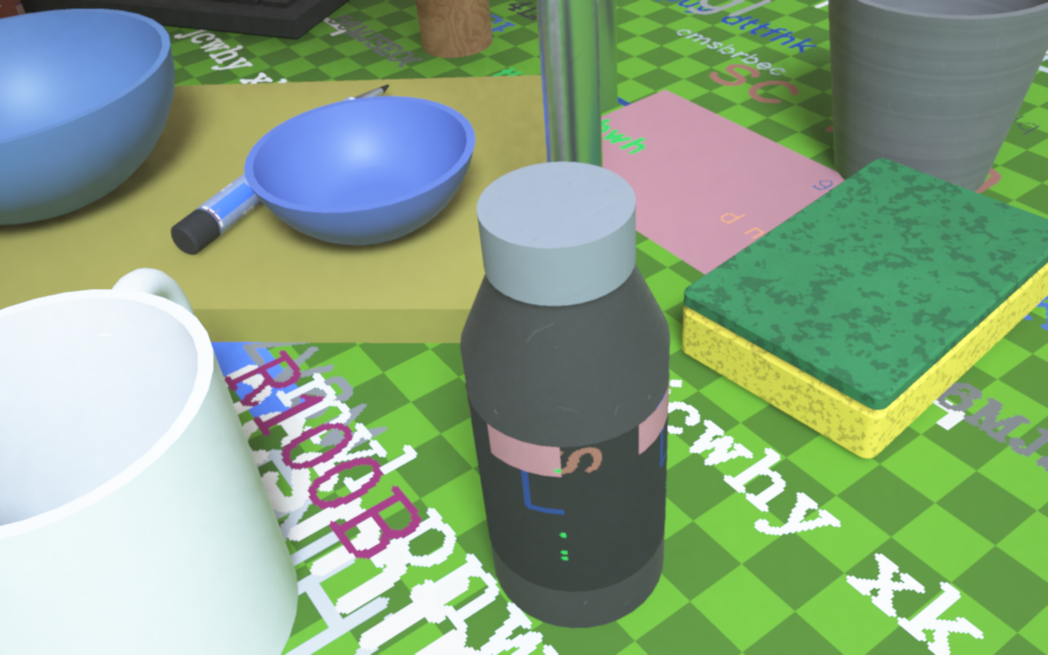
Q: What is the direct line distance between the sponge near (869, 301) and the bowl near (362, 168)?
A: 19.4 centimetres
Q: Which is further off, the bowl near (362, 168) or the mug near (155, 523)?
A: the bowl
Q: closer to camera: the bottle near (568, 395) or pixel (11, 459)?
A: the bottle near (568, 395)
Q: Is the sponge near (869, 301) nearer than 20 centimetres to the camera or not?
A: no
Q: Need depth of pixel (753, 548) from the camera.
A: 24.7 centimetres
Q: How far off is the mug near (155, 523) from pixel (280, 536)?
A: 5.7 centimetres
